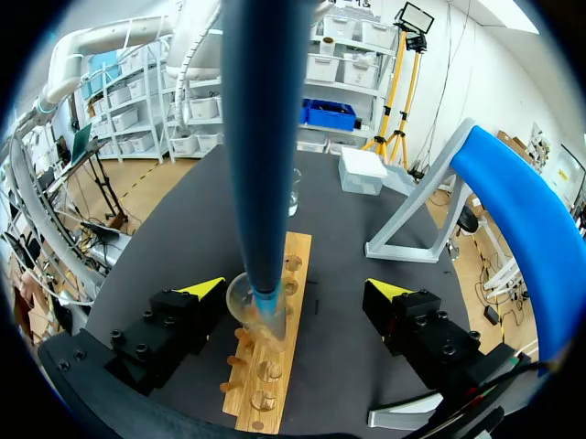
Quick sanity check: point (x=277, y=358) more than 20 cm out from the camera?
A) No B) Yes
A)
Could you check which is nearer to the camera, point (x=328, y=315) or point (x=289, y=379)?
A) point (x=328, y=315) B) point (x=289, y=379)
B)
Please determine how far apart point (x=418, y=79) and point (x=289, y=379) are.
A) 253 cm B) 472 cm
A)
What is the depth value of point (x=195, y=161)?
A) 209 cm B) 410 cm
A)
